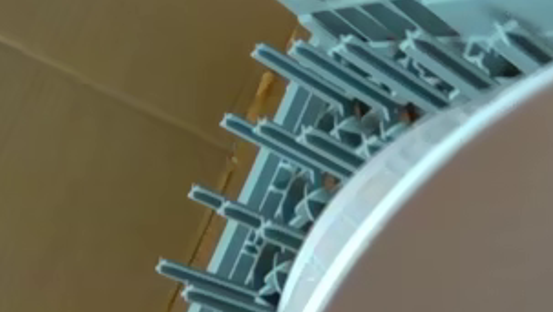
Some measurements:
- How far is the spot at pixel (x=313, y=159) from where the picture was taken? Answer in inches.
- Roughly 15.4 in from the viewpoint.
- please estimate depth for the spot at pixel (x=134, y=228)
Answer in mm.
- 550 mm.
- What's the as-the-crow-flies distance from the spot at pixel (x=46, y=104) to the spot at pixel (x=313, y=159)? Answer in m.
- Just about 0.247 m.
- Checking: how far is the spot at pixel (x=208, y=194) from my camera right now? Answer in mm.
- Roughly 394 mm.
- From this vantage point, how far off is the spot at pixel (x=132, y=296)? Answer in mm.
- Close to 558 mm.
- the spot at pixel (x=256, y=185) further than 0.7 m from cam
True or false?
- false
